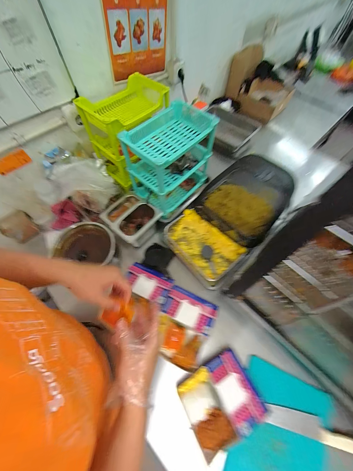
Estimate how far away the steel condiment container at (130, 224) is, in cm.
75.4
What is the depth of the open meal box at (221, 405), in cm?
52.7
